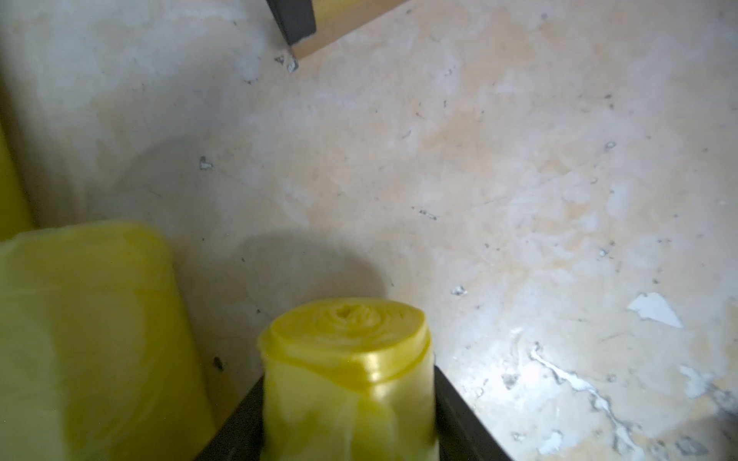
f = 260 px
[request] I'd like to know the distance between the yellow roll at (348, 359) and the point at (655, 276). Give it in centimetres. Round it.
[reply] ~13 cm
[request] I'd like to know the distance between the point at (409, 78) and the point at (516, 183). Give it in centimetres. Round it.
[reply] ~6 cm
[request] I'd like to know the distance between the point at (145, 198) and the point at (241, 171). Give it in centimetres. Round it.
[reply] ~5 cm
[request] I'd like to know the distance between the point at (119, 155) and the point at (359, 82). Give it in centimetres. Round it.
[reply] ~11 cm
[request] Range to the yellow roll at (348, 359), in centimetres? Round it.
[reply] ~6 cm
